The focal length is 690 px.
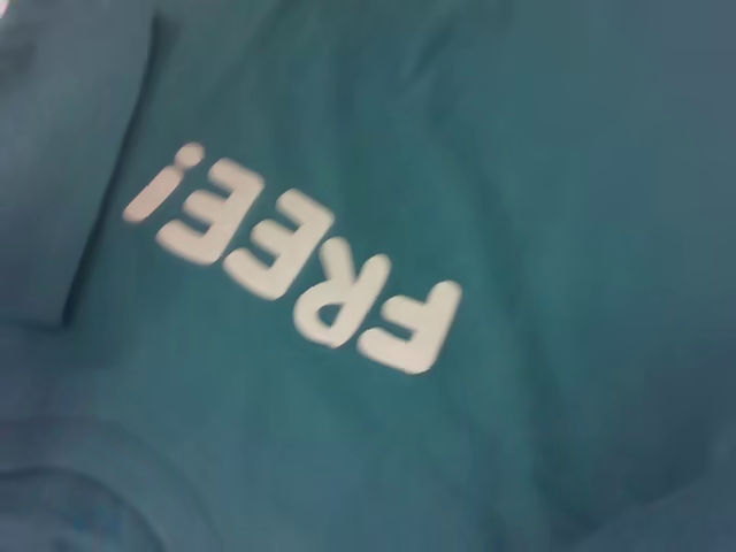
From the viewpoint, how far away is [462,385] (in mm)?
310

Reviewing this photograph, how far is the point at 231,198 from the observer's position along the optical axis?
35.7 centimetres

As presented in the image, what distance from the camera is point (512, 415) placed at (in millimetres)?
303

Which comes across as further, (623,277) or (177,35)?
(177,35)

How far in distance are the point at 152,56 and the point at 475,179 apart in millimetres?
196

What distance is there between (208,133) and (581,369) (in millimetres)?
224

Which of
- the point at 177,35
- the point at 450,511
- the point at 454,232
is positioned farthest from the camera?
the point at 177,35

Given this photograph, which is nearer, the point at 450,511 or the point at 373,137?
the point at 450,511

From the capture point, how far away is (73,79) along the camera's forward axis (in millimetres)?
392

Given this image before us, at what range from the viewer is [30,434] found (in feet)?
1.071

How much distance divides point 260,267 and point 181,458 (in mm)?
96

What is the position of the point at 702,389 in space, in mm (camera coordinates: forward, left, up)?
(298, -139, -47)

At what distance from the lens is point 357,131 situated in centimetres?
36.2

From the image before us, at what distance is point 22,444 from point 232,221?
0.466ft

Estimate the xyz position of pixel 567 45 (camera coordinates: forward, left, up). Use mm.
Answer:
(365, -100, 121)

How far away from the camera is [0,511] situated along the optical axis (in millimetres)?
315

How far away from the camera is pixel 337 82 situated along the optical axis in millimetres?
373
